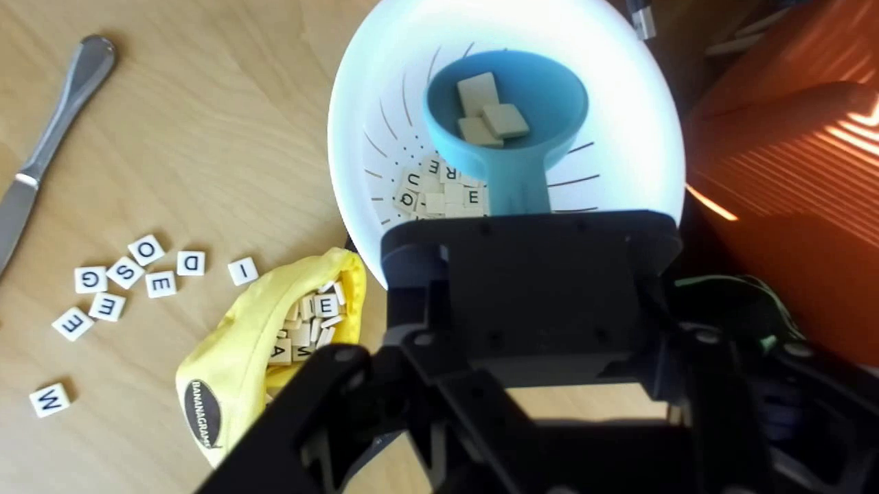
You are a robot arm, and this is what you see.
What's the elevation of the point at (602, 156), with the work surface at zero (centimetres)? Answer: 10.2
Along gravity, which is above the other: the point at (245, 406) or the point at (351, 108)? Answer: point at (351, 108)
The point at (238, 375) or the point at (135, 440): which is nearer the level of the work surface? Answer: point at (135, 440)
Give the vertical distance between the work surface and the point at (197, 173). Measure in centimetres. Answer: 0.0
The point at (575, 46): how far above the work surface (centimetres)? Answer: 13.6
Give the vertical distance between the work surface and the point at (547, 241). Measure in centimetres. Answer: 31.2
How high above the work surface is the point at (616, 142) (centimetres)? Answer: 11.8
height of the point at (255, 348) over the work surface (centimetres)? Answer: 5.7
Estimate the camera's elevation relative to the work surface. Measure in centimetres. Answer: 44.6
